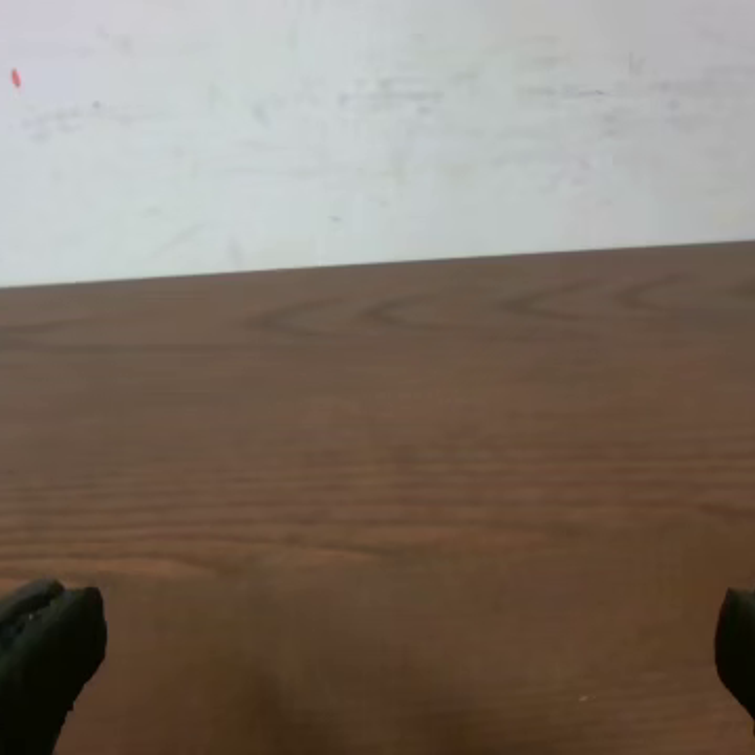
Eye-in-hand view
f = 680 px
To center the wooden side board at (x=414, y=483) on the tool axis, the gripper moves 1 mm left and 139 mm down.
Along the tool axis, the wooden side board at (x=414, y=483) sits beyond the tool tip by 233 mm.
